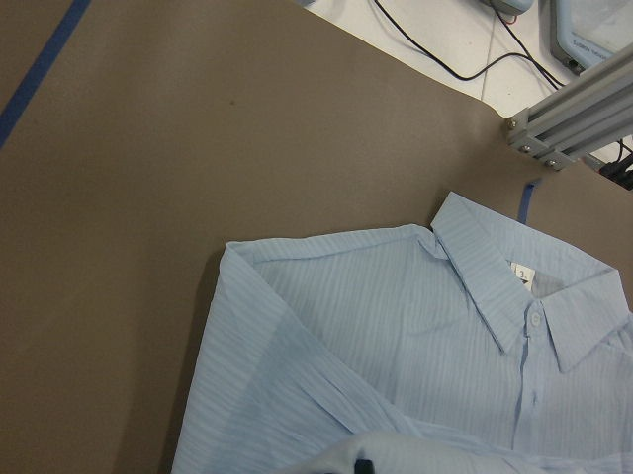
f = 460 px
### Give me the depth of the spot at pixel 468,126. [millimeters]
Depth: 430mm.

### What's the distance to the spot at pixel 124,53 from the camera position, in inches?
Somewhere near 12.7in.

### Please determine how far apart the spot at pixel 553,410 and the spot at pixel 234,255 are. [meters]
Best guess: 0.295m.

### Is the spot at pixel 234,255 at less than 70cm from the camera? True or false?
True.

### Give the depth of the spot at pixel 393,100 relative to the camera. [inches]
The spot at pixel 393,100 sits about 15.9in away.

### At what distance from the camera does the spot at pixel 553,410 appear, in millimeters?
Estimated at 384mm.

